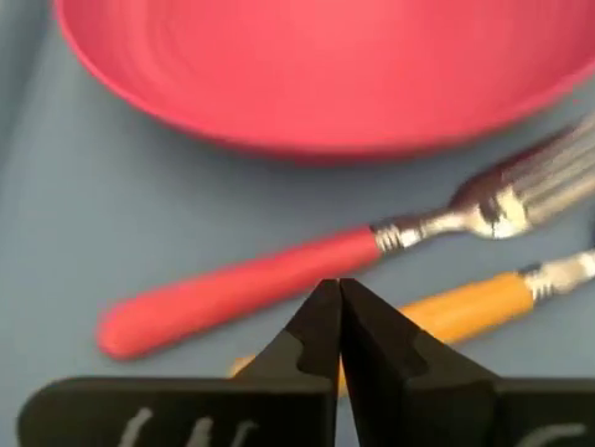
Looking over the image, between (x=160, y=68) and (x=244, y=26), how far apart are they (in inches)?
1.80

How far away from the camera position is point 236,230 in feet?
0.483

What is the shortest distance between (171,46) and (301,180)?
3.66 inches

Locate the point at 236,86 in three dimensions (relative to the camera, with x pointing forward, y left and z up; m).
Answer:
(0.173, 0.026, 0.059)

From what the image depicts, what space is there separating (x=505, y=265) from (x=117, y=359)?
0.131 meters

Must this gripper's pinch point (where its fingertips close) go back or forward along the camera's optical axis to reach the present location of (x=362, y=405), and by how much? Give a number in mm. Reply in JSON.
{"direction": "back", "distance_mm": 29}

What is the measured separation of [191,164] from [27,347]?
0.086m

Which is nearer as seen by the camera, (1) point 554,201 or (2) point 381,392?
(2) point 381,392

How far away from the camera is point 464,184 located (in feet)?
0.483

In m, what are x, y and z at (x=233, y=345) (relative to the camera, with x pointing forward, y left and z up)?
(0.128, 0.021, -0.039)

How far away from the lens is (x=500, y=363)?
120mm

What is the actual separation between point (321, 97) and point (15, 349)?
0.477 feet

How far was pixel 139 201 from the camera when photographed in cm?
15.6

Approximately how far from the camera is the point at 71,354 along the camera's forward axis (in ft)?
0.430

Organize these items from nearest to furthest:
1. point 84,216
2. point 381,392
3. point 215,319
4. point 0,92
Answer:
point 381,392 → point 215,319 → point 84,216 → point 0,92

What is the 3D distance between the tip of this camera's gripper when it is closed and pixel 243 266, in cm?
3.7

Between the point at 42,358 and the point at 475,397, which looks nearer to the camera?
the point at 475,397

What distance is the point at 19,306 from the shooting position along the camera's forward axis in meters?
0.140

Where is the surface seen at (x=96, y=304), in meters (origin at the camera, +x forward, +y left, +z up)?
(0.138, 0.070, -0.028)

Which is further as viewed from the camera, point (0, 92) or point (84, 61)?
point (0, 92)

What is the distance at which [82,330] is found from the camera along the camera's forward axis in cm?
13.4

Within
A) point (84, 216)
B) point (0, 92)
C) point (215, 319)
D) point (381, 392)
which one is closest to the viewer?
point (381, 392)

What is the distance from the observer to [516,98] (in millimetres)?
146

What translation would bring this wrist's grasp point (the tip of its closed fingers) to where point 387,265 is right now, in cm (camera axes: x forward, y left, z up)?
(2.8, -2.0, 0.5)

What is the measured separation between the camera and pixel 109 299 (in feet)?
0.455

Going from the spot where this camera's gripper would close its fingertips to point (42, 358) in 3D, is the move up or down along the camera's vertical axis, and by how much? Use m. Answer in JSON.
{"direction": "down", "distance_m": 0.026}
